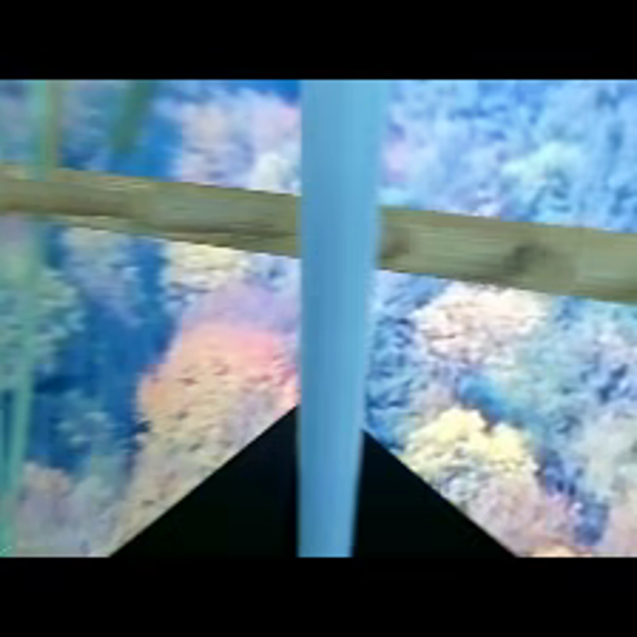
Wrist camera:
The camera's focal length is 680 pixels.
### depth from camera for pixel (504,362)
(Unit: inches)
Roughly 8.2 inches

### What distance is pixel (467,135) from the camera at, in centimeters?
Roughly 20.4 centimeters

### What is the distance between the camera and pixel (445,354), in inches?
Roughly 8.4 inches

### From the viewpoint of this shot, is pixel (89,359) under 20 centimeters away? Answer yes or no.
No

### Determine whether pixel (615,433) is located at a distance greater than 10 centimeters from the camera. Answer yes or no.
Yes

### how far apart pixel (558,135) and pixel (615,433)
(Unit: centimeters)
Roughly 8.9 centimeters

